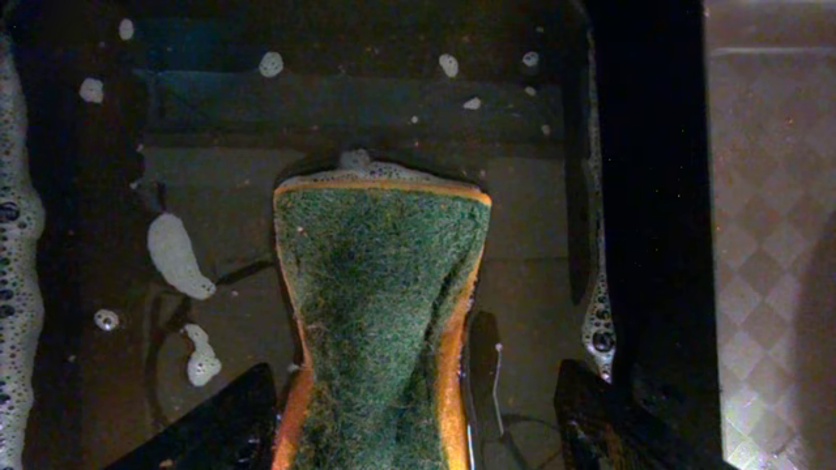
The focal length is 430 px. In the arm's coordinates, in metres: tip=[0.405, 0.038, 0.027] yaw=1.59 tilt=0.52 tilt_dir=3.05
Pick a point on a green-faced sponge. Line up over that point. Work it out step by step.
Green-faced sponge: pixel (379, 300)
Going straight down, the gripper lands at: (413, 379)
Gap right in the picture ~ -0.009 m
Gap up in the picture ~ 0.018 m
Picture right, in the arm's axes = (cos(yaw), sin(yaw)) = (cos(1.59), sin(1.59)) = (-0.019, 1.000)
Picture up, in the arm's axes = (-sin(yaw), cos(yaw)) = (-1.000, -0.019)
Move = gap right * picture right + gap up * picture up = -0.009 * (-0.019, 1.000) + 0.018 * (-1.000, -0.019) = (-0.018, -0.009) m
New position = tip + move = (0.405, 0.038) + (-0.018, -0.009) = (0.387, 0.029) m
Distance to move = sqrt((-0.018)**2 + (-0.009)**2) = 0.02012 m
Lined up to begin with (within 0.02 m)? 0.02012 >= 0.02, so no
